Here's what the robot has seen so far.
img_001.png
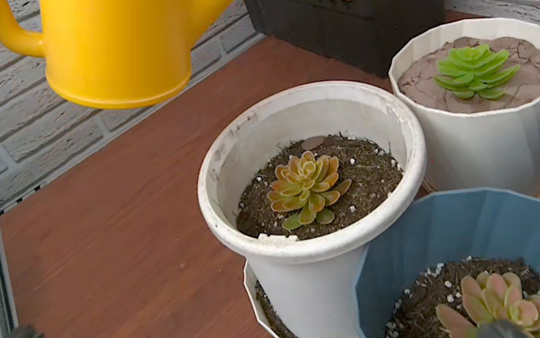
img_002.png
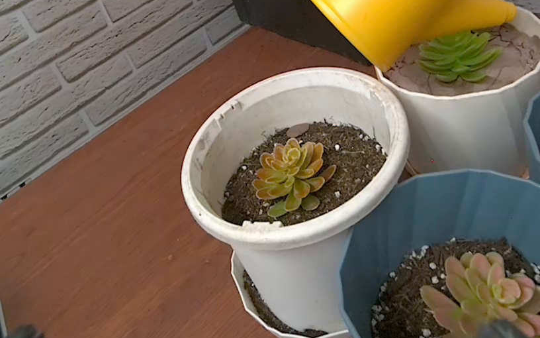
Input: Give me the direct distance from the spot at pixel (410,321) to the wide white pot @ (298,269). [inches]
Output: 2.9
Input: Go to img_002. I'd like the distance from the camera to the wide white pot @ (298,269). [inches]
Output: 12.1
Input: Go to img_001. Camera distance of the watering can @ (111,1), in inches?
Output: 8.9
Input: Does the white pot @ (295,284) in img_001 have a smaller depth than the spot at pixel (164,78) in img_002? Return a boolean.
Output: true
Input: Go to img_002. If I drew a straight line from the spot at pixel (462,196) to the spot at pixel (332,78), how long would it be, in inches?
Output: 5.5
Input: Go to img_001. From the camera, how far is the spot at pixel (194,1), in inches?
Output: 10.4
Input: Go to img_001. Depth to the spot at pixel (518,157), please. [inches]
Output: 14.0
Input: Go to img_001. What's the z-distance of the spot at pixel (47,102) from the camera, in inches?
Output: 28.9
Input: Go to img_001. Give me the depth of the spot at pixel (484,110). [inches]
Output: 14.2
